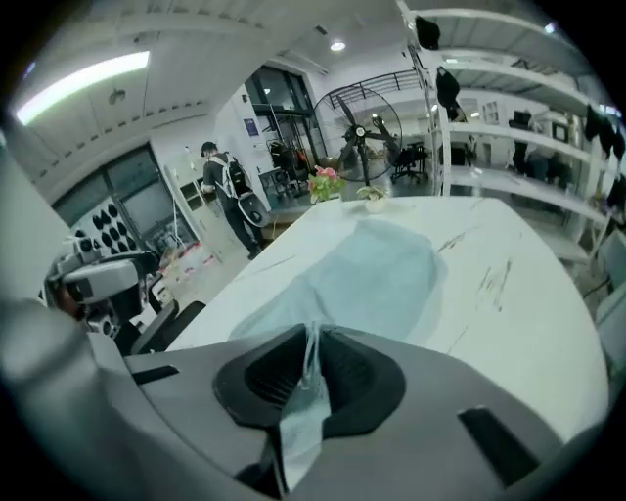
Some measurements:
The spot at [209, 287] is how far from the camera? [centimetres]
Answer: 175.8 cm
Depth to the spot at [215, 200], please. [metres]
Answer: 2.039 m
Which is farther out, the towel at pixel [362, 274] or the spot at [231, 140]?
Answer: The spot at [231, 140]
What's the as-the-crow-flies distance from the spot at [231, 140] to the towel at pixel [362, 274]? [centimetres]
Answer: 356.7 cm
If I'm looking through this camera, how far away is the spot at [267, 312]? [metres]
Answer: 0.215 m
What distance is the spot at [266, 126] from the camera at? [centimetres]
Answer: 318.5 cm
